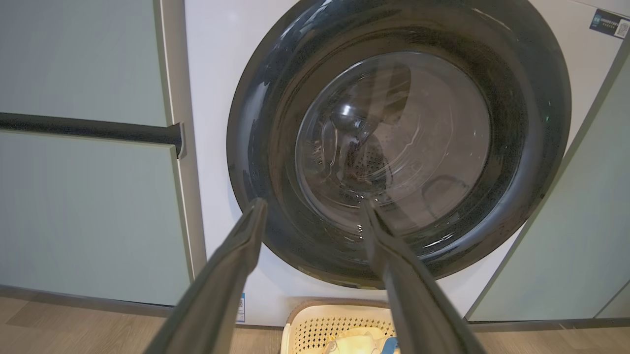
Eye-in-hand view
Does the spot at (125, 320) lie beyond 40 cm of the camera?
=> yes
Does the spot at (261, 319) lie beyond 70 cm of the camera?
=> no
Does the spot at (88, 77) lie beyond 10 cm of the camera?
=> yes
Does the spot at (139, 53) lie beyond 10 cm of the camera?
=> yes
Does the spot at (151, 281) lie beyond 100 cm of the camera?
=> no
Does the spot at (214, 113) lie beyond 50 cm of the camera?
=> no
